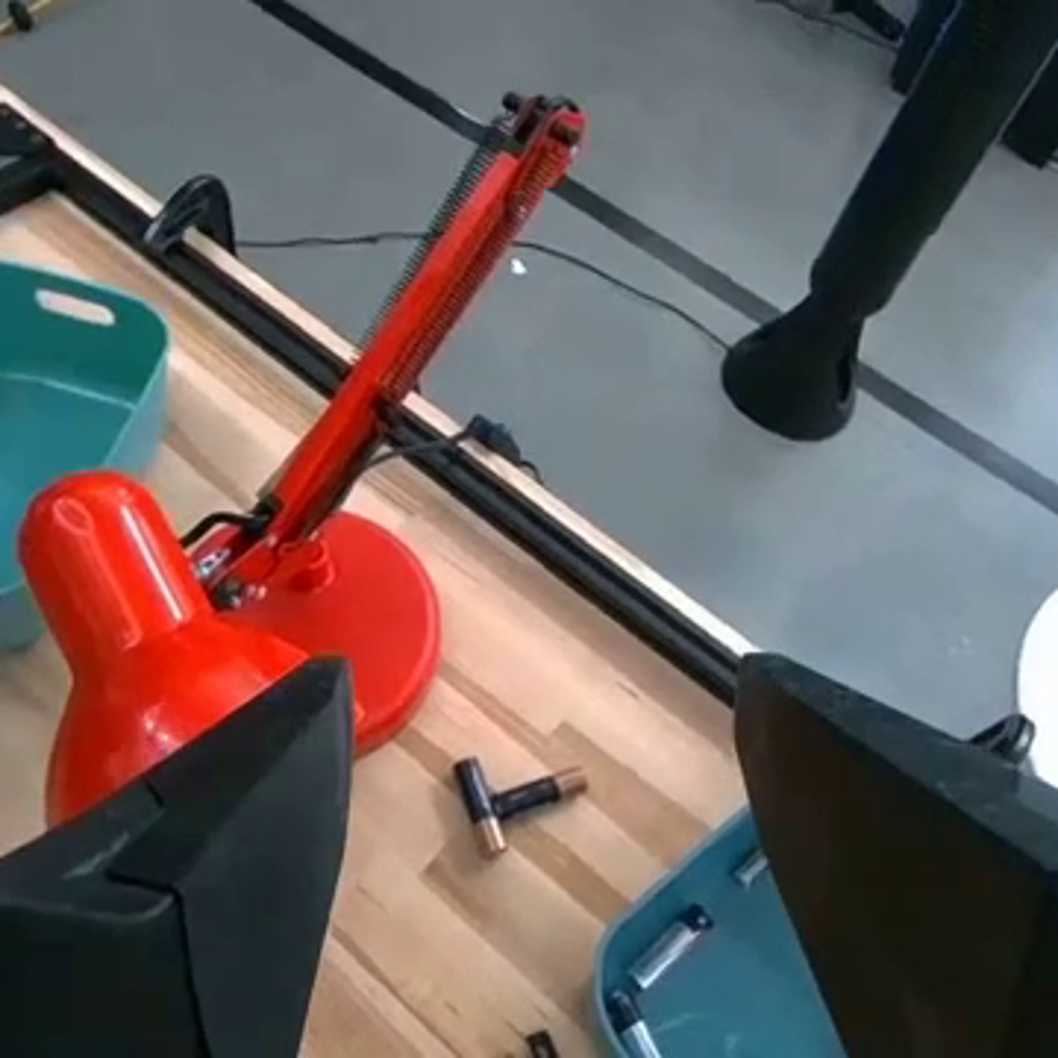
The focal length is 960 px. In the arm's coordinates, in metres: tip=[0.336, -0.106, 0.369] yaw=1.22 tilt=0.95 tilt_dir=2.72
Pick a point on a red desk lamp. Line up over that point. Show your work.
Red desk lamp: at (160, 612)
Where the gripper would land: (402, 1047)
Error right in the picture ~ -0.099 m
Error up in the picture ~ 0.121 m
Picture right, in the arm's axes = (cos(yaw), sin(yaw)) = (cos(1.22), sin(1.22)) = (0.344, 0.939)
Picture up, in the arm's axes = (-sin(yaw), cos(yaw)) = (-0.939, 0.344)
Move = error right * picture right + error up * picture up = -0.099 * (0.344, 0.939) + 0.121 * (-0.939, 0.344) = (-0.148, -0.051) m
Goal = tip + move = (0.336, -0.106) + (-0.148, -0.051) = (0.188, -0.157) m
Distance to move = sqrt((-0.148)**2 + (-0.051)**2) = 0.157 m
Lined up before moving (within 0.02 m)? 0.157 >= 0.02, so no
